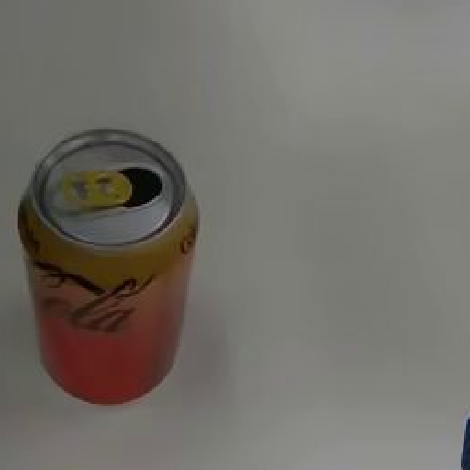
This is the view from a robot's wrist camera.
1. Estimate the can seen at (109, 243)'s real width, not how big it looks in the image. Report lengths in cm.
5.8
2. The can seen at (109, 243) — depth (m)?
0.237
